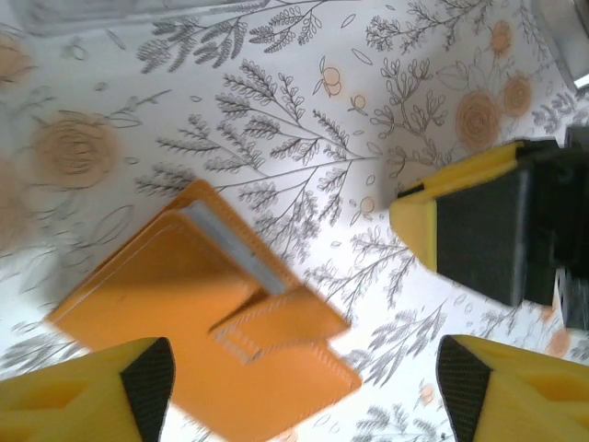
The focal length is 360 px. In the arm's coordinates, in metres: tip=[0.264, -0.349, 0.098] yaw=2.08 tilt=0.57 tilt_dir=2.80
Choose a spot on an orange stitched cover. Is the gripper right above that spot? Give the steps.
Orange stitched cover: pixel (227, 349)
Going straight down, the gripper lands at: (242, 296)
Offset right in the picture ≈ -0.005 m
Offset up in the picture ≈ -0.022 m
Picture right, in the arm's axes = (cos(yaw), sin(yaw)) = (cos(2.08), sin(2.08)) = (-0.487, 0.873)
Picture up, in the arm's axes = (-sin(yaw), cos(yaw)) = (-0.873, -0.487)
Move = offset right × picture right + offset up × picture up = -0.005 × (-0.487, 0.873) + (-0.022) × (-0.873, -0.487) = (0.022, 0.006) m
Goal = tip + move = (0.264, -0.349) + (0.022, 0.006) = (0.286, -0.343) m
Distance to move = √(0.022² + 0.006²) = 0.023 m
Lined up (within 0.02 m)? 0.023 ≥ 0.02, so no
